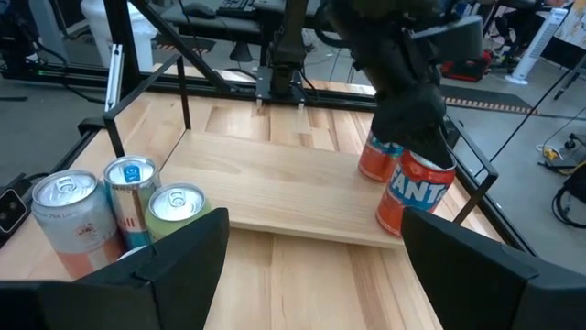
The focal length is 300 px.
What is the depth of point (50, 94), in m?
2.132
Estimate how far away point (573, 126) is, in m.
2.909
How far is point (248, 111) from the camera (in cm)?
70.3
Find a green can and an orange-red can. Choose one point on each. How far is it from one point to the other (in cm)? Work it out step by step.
Green can: pixel (178, 203), depth: about 30.0 cm
Orange-red can: pixel (381, 154), depth: about 45.2 cm
Gap across the image: about 25.8 cm
Depth gap = 45.2 - 30.0 = 15.2 cm
Straight-line distance = sqrt(gap across the image^2 + depth gap^2) = sqrt(25.8^2 + 15.2^2) = 29.9 cm
